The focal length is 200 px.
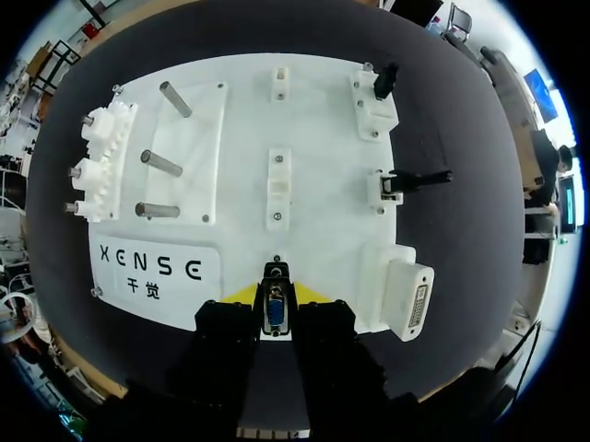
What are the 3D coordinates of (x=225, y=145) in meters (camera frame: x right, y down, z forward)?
(-0.044, -0.053, 0.135)

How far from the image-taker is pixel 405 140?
15.0 centimetres

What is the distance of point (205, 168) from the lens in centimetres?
12.9

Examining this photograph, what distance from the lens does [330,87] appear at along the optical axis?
0.457 feet

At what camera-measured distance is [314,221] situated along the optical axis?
13.7 centimetres

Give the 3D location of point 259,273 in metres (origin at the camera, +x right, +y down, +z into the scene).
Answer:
(-0.018, 0.042, 0.135)

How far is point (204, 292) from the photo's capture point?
5.15 inches

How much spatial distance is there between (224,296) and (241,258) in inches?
1.35

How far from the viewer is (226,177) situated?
0.135m

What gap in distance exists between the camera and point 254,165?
0.136m

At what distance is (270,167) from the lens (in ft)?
0.438

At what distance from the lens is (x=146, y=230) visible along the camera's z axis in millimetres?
130

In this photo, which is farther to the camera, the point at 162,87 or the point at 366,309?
the point at 366,309

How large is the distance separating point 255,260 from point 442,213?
184 millimetres

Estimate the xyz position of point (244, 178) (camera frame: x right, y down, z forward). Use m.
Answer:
(-0.028, -0.026, 0.135)

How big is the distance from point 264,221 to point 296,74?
0.131m

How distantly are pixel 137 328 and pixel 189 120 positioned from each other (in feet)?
0.686

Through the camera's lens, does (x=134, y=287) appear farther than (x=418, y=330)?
Yes

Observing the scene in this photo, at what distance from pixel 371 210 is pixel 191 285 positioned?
5.85 inches

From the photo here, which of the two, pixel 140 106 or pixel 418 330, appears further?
pixel 140 106
